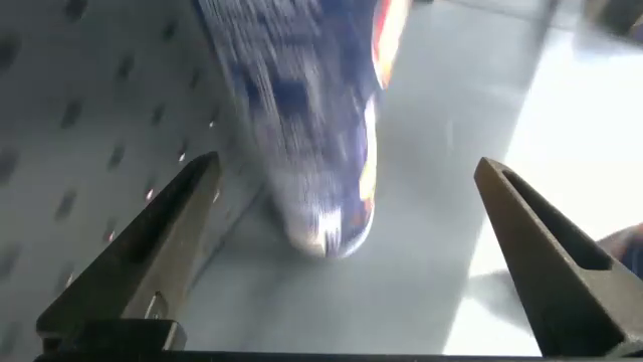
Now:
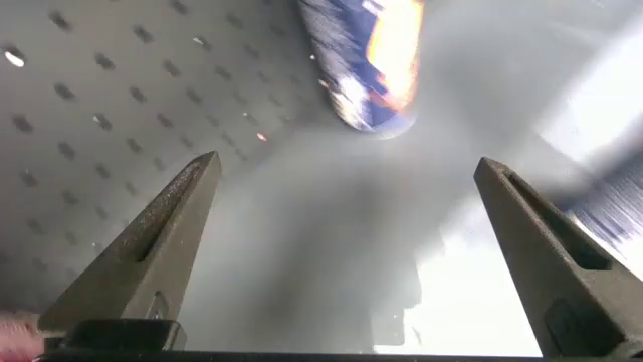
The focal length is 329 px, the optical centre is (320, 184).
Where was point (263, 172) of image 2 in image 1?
[196, 325]
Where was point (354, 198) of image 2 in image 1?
[331, 333]
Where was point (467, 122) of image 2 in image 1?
[428, 198]
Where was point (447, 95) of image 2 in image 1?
[396, 168]
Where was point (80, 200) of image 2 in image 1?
out of view
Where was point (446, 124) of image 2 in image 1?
[407, 205]
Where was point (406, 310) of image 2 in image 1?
out of view
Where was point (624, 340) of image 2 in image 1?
on the gripper
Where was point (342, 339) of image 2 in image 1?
out of view
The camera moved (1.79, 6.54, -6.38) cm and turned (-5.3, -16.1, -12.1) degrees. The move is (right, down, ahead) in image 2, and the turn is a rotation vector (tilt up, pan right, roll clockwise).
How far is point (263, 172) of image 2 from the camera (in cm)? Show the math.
Same point in image 1: (196, 325)
Lens distortion: small
Without the rotation = (196, 325) rotated by (5.3, 16.1, 12.1) degrees = (275, 265)
Shift in y = 265 - 172 = 93 px
Pixels from centre = 265 - 184 = 81 px
Depth = (focal length * move down - pixels from centre * move ahead) / shift = (329 * 6.54 - 81 * (-6.38)) / 93 = (2151.66 - (-516.78)) / 93 = 2668.44 / 93 = 28.7 cm
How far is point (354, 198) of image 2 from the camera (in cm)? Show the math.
Same point in image 1: (331, 333)
Lens distortion: small
Without the rotation = (331, 333) rotated by (5.3, 16.1, 12.1) degrees = (395, 311)
Shift in y = 311 - 198 = 113 px
Pixels from centre = 311 - 184 = 127 px
Depth = (focal length * move down - pixels from centre * move ahead) / shift = (329 * 6.54 - 127 * (-6.38)) / 113 = (2151.66 - (-810.26)) / 113 = 2961.92 / 113 = 26.2 cm
